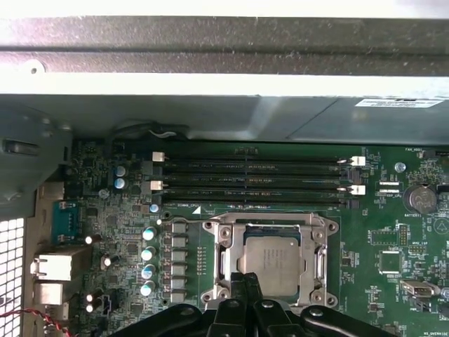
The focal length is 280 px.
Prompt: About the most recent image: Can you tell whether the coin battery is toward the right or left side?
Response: Right

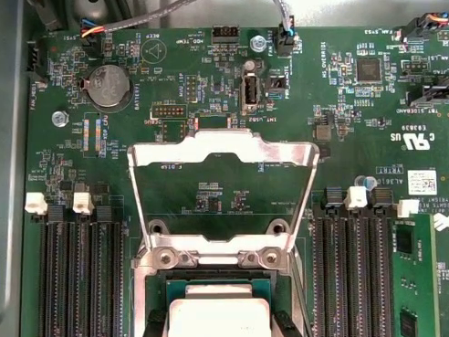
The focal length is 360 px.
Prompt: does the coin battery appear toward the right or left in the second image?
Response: Left

